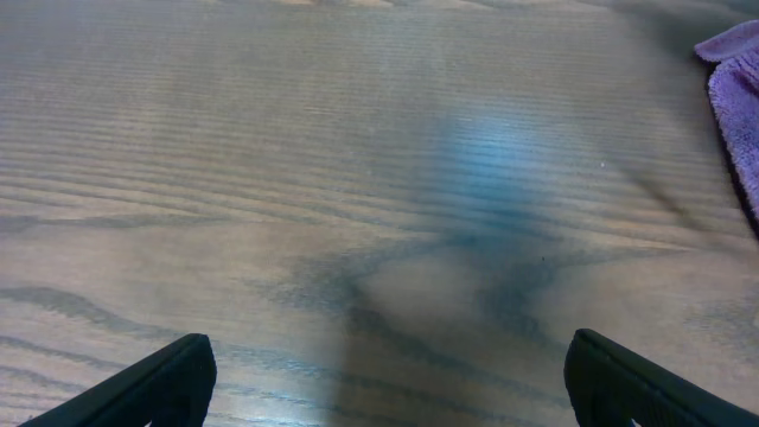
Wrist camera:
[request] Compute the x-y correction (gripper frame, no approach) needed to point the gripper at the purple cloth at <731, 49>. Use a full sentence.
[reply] To line the gripper up with the purple cloth at <731, 49> in its own frame, it should move 226 mm to the right and 59 mm up.
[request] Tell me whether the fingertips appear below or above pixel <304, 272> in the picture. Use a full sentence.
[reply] In the picture, the fingertips are below pixel <304, 272>.
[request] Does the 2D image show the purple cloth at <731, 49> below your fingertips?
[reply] No.
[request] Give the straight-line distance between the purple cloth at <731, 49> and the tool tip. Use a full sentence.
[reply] The gap between the jaw tips and the purple cloth at <731, 49> is about 307 mm.
